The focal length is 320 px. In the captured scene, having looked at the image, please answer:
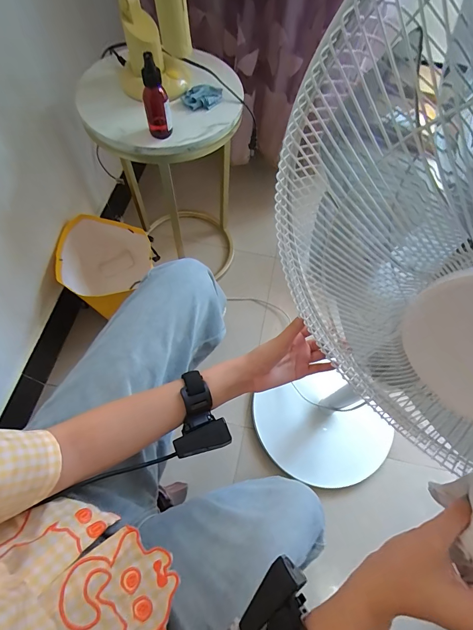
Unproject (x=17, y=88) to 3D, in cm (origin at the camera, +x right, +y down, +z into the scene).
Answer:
(-38.6, -39.9, 57.0)

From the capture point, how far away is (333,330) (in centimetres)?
40.7

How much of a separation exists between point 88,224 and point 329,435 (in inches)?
34.13

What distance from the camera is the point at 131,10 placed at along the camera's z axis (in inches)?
20.13

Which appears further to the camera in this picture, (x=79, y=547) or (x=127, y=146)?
(x=127, y=146)

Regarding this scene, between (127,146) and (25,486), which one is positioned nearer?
(25,486)

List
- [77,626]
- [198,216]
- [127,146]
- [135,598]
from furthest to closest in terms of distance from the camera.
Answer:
[198,216] > [127,146] > [135,598] > [77,626]

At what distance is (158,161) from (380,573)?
2.148 feet

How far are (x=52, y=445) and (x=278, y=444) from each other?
0.664 metres

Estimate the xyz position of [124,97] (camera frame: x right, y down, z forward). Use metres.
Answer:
(-0.202, -0.391, 0.582)

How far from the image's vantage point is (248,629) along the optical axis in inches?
11.51

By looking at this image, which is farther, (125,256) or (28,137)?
(125,256)

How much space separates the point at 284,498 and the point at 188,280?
1.354 ft

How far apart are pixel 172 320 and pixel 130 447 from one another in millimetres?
181

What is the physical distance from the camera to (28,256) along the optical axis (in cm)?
85.6

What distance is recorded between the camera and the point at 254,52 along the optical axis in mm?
855

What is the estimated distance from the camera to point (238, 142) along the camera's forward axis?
3.218 ft

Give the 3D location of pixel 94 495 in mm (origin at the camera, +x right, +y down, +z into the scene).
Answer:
(-164, 208, 373)

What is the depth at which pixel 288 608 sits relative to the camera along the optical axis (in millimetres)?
288

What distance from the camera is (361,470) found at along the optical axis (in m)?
0.823

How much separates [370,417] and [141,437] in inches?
25.56

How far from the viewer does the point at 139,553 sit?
335mm

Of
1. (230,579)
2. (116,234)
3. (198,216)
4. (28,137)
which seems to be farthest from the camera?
(198,216)
